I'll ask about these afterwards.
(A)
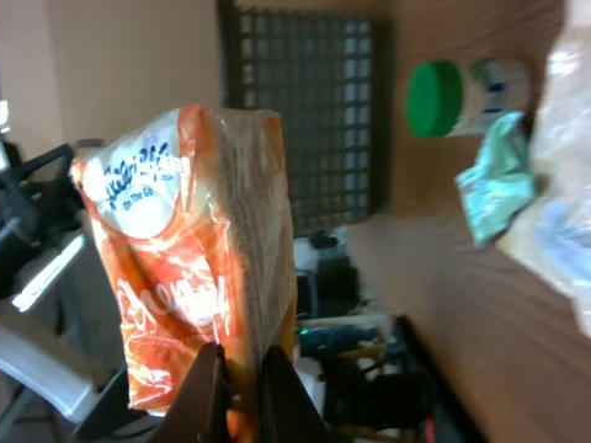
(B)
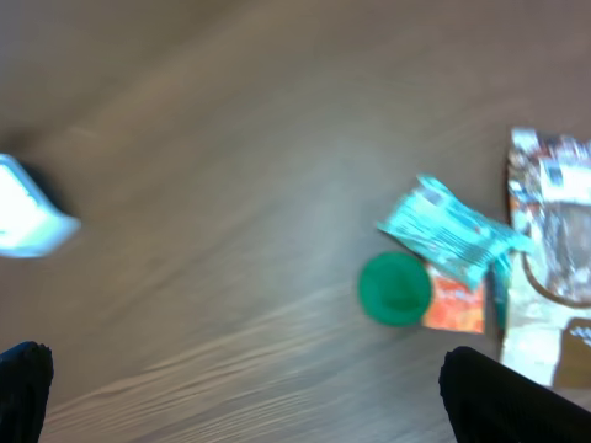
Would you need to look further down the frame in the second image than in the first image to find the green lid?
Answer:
Yes.
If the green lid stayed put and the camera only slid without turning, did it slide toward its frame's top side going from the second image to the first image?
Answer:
No.
